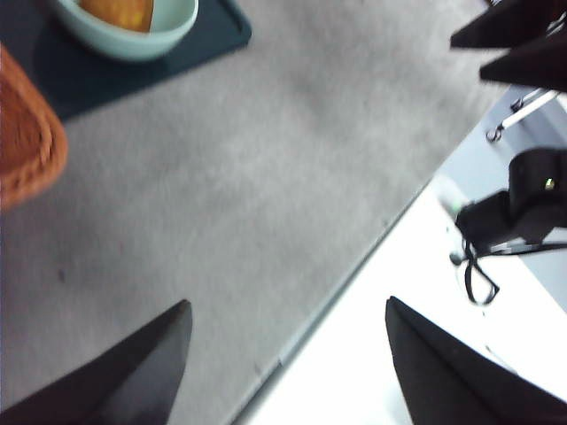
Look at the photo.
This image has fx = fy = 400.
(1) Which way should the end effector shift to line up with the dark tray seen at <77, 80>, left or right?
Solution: Left
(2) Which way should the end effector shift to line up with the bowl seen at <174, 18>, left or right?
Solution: Left
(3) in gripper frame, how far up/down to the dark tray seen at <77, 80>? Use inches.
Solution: Up by 2.3 in
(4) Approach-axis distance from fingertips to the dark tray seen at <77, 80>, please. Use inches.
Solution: Roughly 9.5 in
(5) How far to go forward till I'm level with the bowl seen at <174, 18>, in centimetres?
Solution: Roughly 30.6 cm
